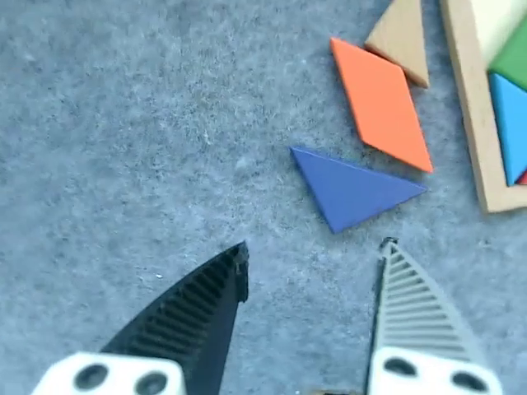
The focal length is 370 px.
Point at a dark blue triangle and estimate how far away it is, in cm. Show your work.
Pixel: (352, 193)
Edge pixels: (339, 231), (359, 167)
Apparent size = √((359 - 339)² + (231 - 167)²) = 67 px
True size ≈ 3.2 cm
Depth = focal length · true size / apparent size = 370 · 3.2 / 67 = 17.7 cm
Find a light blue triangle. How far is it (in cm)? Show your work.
Pixel: (509, 98)
Edge pixels: (507, 79), (520, 175)
Apparent size = √((520 - 507)² + (175 - 79)²) = 97 px
True size ≈ 4.1 cm
Depth = focal length · true size / apparent size = 370 · 4.1 / 97 = 15.6 cm
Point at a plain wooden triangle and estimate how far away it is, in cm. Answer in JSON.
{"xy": [396, 39], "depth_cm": 16.1}
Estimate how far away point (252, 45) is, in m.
0.179
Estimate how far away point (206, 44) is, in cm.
18.2
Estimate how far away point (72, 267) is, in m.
0.210
